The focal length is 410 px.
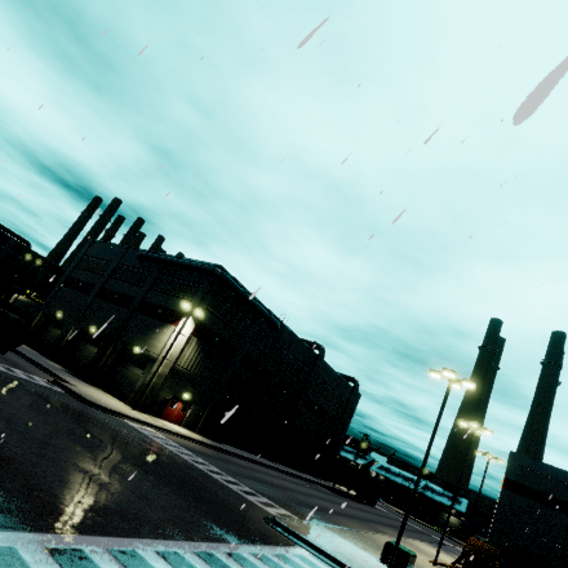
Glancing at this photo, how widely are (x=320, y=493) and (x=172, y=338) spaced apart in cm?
2284

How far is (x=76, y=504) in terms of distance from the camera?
34.5 ft

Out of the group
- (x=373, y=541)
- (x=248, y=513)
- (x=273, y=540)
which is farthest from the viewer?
(x=373, y=541)

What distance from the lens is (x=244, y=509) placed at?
18.6m

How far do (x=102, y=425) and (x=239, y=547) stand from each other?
13.4 meters

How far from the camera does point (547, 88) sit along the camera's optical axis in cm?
64

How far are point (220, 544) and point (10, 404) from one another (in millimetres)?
11320

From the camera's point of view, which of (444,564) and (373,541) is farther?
(444,564)

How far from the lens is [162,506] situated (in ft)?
44.1

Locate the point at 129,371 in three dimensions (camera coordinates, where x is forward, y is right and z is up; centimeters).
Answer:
(3974, -1433, -833)

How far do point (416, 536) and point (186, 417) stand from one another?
3046 cm

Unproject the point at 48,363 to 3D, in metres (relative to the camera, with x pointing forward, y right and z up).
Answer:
(41.23, -22.41, -7.78)

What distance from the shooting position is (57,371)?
37925mm

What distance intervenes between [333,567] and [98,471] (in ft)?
30.9

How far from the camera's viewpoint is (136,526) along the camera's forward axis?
10804mm

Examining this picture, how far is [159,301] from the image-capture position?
42547 millimetres

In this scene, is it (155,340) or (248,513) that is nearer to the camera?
(248,513)

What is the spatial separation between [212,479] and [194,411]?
19.7 metres

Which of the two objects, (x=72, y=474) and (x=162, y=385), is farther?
(x=162, y=385)

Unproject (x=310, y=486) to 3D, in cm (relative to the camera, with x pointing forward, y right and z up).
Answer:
(4656, 313, -2333)

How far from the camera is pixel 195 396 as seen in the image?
4105cm

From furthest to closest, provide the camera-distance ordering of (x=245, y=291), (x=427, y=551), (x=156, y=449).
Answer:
1. (x=245, y=291)
2. (x=427, y=551)
3. (x=156, y=449)

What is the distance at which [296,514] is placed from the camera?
77.3 ft
